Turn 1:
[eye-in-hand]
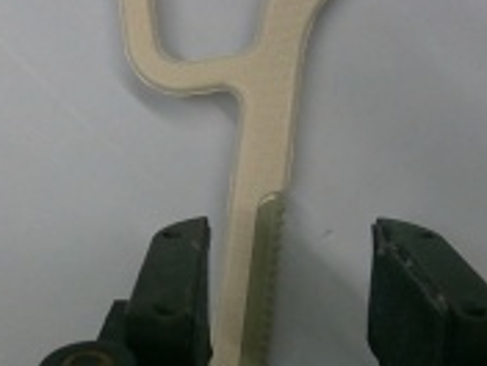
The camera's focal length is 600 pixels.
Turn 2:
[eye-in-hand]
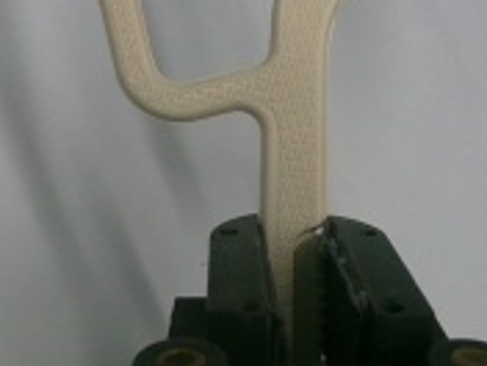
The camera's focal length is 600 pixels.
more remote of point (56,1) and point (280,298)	Point (56,1)
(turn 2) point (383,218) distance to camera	0.163m
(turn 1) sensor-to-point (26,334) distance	0.128m
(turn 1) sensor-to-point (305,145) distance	0.129m
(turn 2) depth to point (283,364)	0.087m
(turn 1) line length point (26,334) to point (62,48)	0.062m
